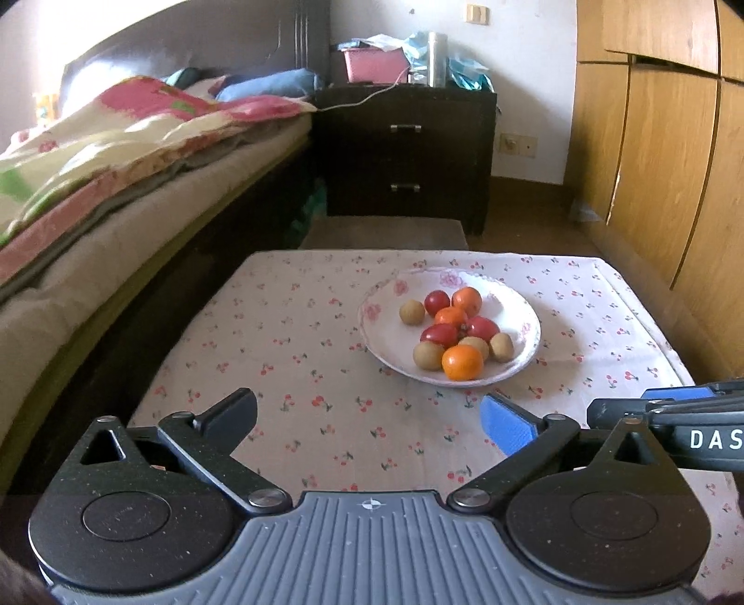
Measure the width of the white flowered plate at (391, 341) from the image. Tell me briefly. Just about 180mm.
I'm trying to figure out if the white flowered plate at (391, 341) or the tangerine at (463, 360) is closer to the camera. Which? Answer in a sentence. The tangerine sits closer.
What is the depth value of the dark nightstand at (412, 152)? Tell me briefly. Roughly 996mm.
